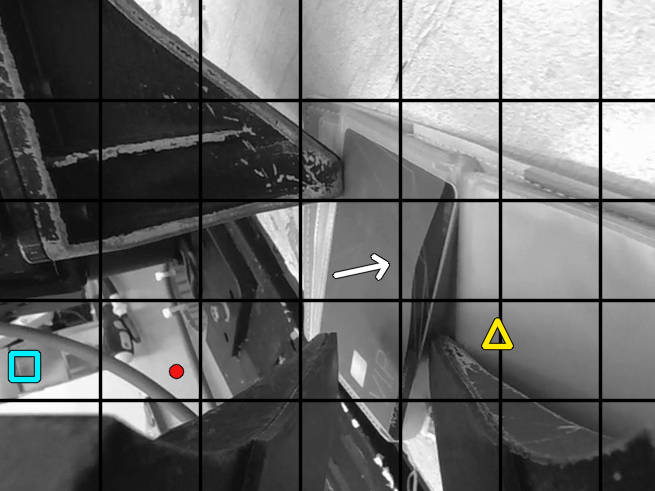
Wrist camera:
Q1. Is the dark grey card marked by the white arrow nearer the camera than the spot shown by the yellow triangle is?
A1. Nope

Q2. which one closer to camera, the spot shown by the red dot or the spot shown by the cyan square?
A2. The spot shown by the red dot

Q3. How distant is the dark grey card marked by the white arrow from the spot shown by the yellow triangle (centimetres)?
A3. 4.4 cm

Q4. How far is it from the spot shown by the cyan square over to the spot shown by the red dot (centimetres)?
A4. 32.8 cm

